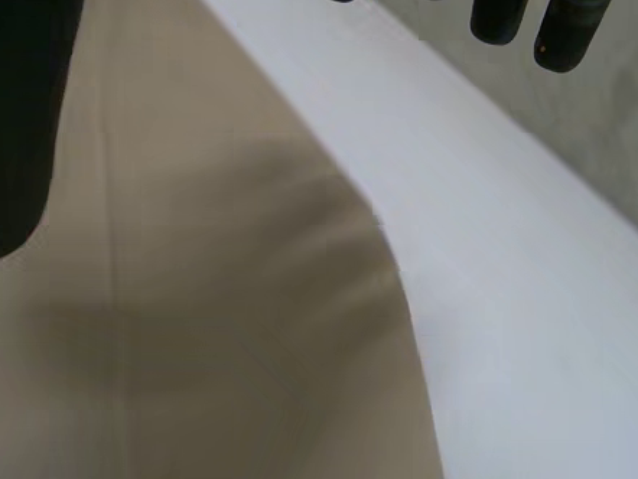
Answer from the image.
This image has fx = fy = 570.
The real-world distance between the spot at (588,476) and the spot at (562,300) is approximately 6 in.
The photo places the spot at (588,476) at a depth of 14 in.
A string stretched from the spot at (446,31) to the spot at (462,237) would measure 16 in.
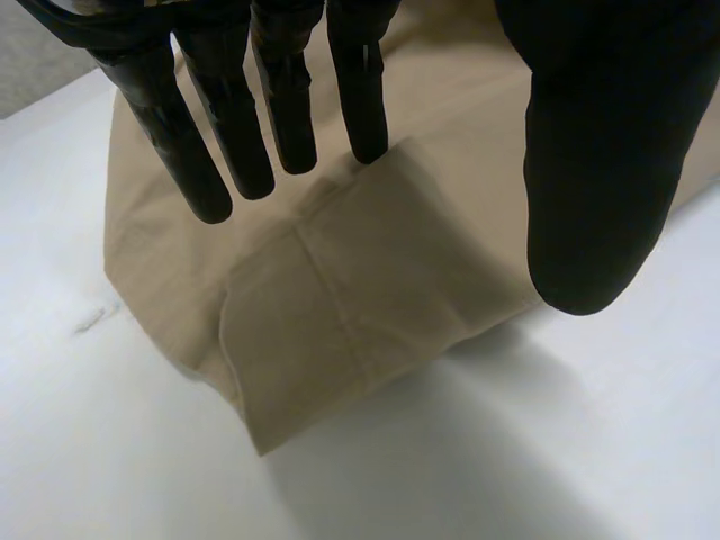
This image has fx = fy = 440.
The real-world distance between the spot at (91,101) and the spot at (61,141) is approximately 3 in.
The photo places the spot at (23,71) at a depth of 24 in.
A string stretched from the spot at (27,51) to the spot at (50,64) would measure 1 in.
